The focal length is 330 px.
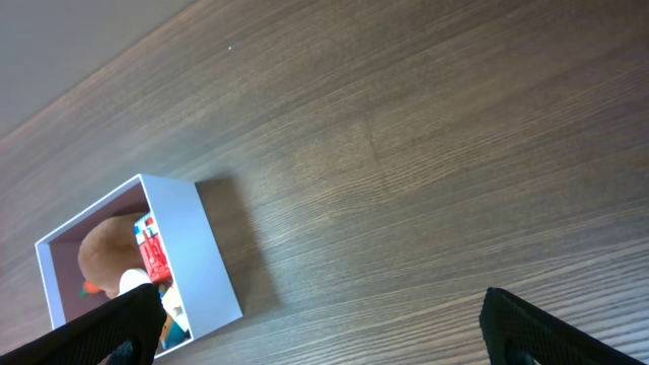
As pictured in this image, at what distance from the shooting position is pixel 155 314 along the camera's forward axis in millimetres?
92

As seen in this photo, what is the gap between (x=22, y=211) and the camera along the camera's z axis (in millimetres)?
567

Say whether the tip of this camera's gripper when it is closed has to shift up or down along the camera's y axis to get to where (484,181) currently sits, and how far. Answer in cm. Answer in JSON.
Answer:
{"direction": "up", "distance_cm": 3.4}

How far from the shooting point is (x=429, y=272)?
1.124 ft

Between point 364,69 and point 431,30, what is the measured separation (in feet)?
0.28

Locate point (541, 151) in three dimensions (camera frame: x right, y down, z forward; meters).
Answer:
(0.217, -0.030, 0.322)

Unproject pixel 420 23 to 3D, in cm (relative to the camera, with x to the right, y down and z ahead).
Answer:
(11.4, -18.2, 37.8)

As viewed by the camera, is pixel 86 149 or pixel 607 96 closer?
pixel 607 96

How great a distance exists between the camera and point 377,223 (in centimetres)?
36.6

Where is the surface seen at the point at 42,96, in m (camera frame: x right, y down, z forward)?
(-0.485, -0.147, 0.565)

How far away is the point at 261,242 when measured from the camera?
41.0 centimetres

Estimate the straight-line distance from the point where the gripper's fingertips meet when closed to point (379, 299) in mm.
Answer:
284

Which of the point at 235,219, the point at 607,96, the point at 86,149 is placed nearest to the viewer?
the point at 607,96

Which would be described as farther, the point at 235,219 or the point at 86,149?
the point at 86,149

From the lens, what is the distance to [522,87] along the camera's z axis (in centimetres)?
33.5

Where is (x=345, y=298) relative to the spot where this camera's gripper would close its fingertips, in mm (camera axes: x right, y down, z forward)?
(27, 96, 273)

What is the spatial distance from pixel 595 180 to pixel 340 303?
0.921 feet

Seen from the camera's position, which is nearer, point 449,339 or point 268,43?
point 449,339

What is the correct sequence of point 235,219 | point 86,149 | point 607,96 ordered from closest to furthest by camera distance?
point 607,96
point 235,219
point 86,149

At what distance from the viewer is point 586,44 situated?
0.32 m

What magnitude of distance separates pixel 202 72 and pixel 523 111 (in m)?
0.41

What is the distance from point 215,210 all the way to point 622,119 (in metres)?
0.45

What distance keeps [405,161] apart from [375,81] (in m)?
0.10

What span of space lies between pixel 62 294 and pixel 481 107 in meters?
0.54

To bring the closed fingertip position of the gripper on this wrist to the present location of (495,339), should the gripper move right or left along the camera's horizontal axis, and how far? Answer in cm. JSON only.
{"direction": "right", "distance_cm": 4.7}

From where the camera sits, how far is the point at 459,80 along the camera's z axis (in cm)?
35.6

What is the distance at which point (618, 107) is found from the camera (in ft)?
1.00
